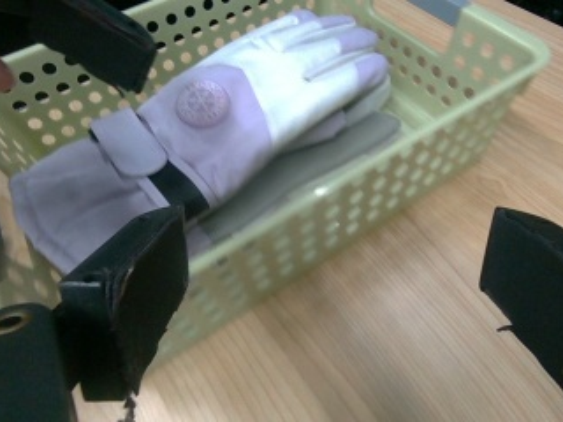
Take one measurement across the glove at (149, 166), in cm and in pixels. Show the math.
Physical size ~ 23.6 cm
Edges: (27, 237), (375, 37)
Size in the image = sqrt((375 - 27)**2 + (237 - 37)**2) = 401 px
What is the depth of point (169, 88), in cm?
23.1
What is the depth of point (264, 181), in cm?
24.5
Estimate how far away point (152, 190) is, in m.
0.189
